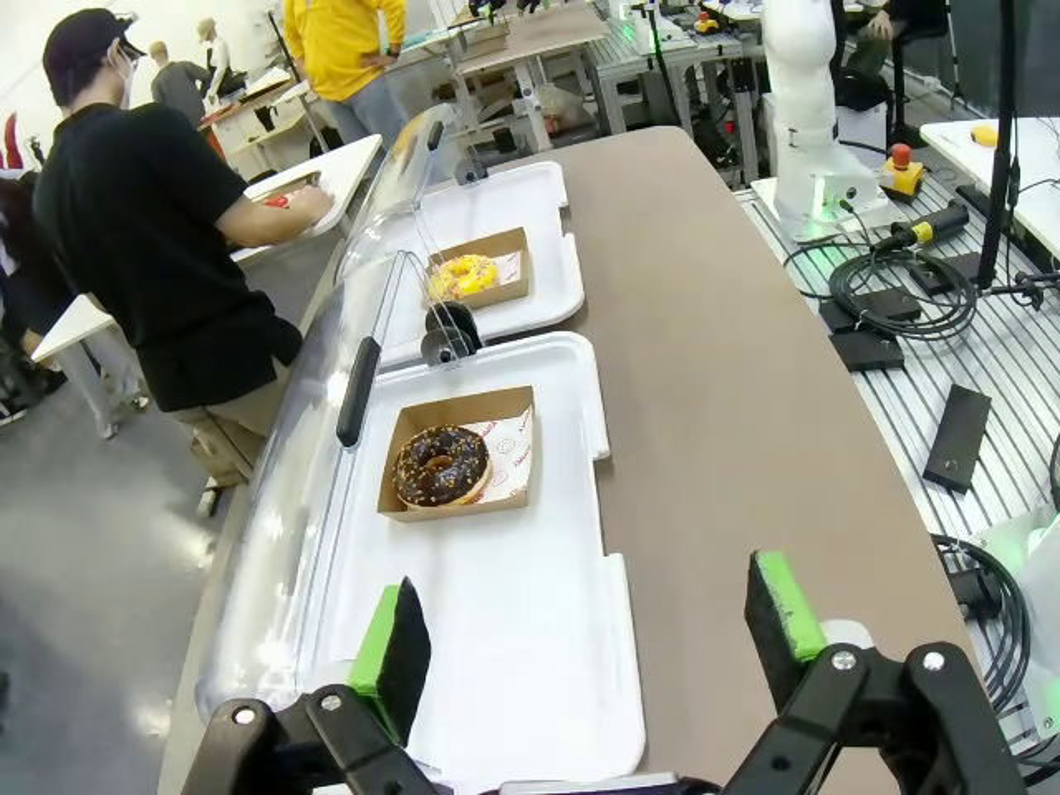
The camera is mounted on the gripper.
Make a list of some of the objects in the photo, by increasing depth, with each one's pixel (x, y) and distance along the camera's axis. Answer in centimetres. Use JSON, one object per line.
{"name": "clear plastic cover", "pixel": [275, 577], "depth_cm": 30.8}
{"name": "white plastic tray", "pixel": [534, 671], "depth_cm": 40.7}
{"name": "chocolate donut", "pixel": [448, 464], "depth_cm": 54.2}
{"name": "black rectangular bar", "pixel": [953, 459], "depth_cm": 55.9}
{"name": "cardboard box", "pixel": [514, 443], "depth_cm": 56.9}
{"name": "black rectangular bar", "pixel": [858, 351], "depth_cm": 70.6}
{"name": "black rectangular bar", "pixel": [891, 303], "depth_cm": 74.4}
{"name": "black rectangular bar", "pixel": [931, 280], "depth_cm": 75.4}
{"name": "yellow donut", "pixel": [464, 275], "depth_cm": 75.8}
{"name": "cardboard box", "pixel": [512, 240], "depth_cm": 81.6}
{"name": "white plastic tray", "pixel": [530, 197], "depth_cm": 92.3}
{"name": "cardboard box", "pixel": [224, 472], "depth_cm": 202.0}

